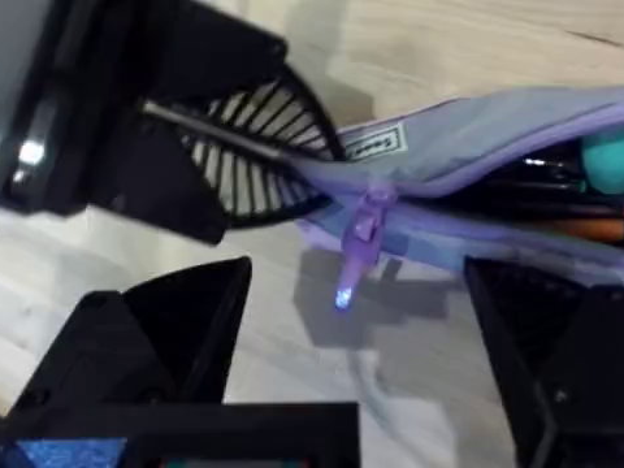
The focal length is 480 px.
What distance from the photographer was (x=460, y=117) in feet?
0.685

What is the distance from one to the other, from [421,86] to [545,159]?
90 millimetres

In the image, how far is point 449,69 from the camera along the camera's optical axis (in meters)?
0.275

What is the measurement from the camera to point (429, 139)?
211 mm

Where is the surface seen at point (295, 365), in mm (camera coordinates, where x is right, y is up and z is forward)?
(-10, -86, 314)

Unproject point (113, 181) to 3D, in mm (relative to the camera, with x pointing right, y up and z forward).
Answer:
(-73, 20, 182)

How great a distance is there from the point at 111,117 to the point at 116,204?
0.032 m

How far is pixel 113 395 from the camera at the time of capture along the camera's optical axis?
0.115 m

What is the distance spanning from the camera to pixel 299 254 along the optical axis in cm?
31.0

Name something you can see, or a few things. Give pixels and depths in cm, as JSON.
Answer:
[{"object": "orange pen", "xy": [586, 228], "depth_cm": 21.2}, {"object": "bag", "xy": [516, 124], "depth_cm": 17.9}]

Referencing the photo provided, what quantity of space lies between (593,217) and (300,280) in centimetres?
17.4

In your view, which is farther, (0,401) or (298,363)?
(0,401)

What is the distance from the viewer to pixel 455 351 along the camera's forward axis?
278 mm

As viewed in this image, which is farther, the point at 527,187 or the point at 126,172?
the point at 527,187

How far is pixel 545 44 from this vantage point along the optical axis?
256mm

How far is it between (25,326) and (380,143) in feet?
1.059

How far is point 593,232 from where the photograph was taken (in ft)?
0.690

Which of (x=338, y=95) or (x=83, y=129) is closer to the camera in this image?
(x=83, y=129)
